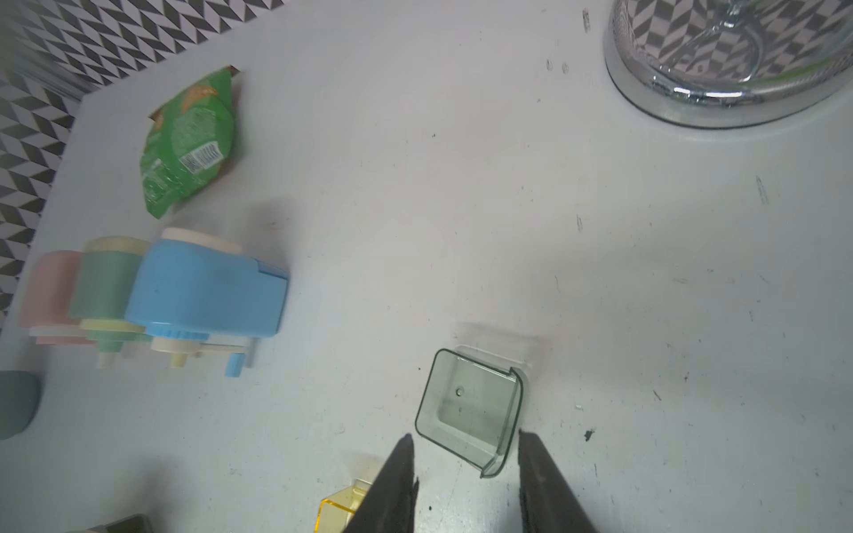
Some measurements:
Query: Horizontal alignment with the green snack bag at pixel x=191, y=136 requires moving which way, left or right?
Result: left
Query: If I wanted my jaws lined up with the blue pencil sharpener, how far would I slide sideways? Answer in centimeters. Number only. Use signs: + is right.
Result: -17.2
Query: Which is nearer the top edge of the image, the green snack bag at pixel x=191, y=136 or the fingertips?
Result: the green snack bag at pixel x=191, y=136
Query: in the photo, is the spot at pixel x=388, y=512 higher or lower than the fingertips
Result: lower
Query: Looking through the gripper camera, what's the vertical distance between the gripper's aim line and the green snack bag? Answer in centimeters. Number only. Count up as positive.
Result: +7.1
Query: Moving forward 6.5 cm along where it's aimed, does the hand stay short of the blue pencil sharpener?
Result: yes
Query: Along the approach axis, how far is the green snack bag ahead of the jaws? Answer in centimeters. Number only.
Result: 27.4
